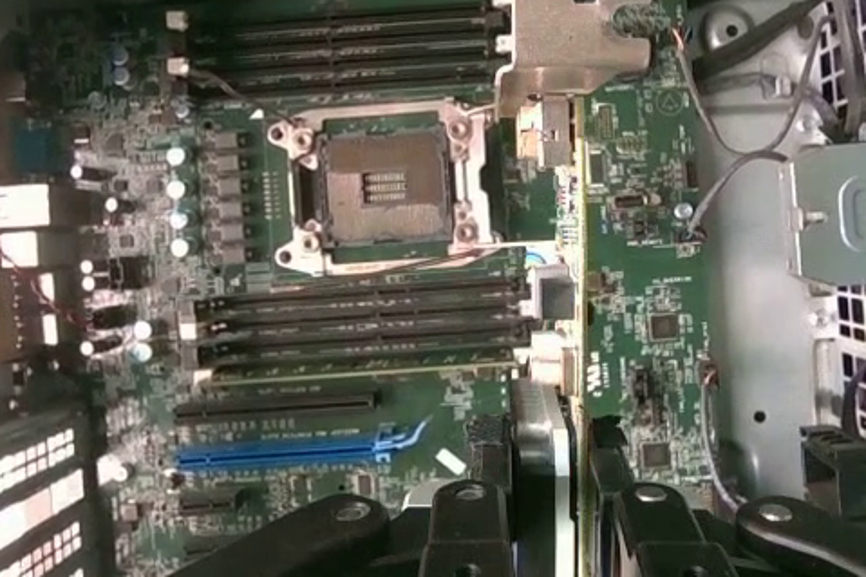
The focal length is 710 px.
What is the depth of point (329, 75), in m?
0.323
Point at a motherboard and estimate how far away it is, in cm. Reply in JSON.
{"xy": [324, 259], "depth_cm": 32.1}
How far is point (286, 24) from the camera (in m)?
0.322
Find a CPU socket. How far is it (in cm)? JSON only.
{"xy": [385, 174], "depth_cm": 32.2}
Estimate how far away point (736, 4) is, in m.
0.343
